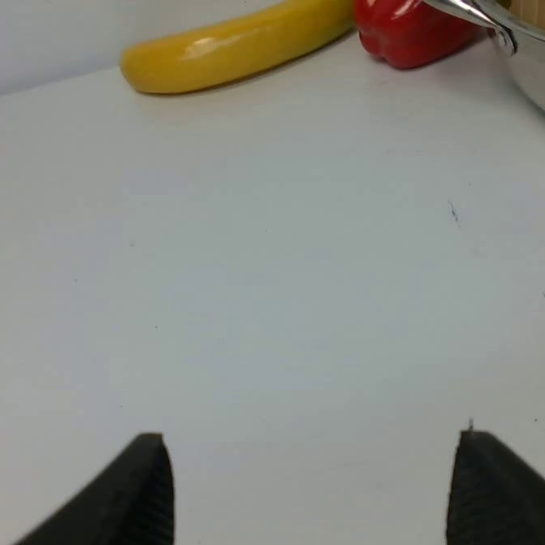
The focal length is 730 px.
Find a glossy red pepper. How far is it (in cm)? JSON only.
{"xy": [412, 33], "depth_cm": 43.7}
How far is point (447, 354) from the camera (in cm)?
30.1
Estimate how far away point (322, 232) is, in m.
0.37
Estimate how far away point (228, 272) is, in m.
0.36
